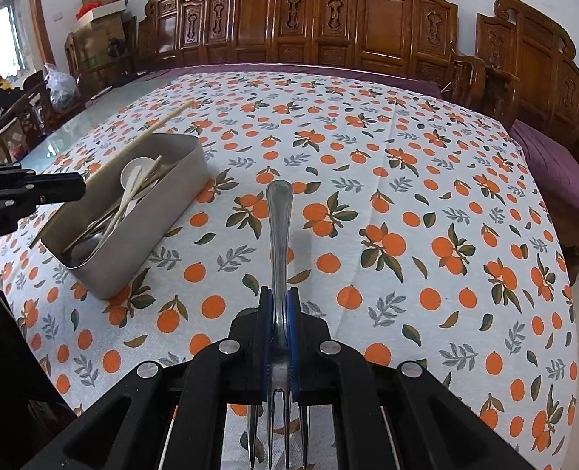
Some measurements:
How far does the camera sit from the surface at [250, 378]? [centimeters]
6.9 centimeters
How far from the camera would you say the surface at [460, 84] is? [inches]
25.6 inches
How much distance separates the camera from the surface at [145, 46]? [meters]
1.375 meters
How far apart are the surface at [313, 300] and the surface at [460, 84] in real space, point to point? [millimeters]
925 millimeters
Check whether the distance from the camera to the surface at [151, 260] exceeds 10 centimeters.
Yes
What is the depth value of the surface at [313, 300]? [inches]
8.0 inches
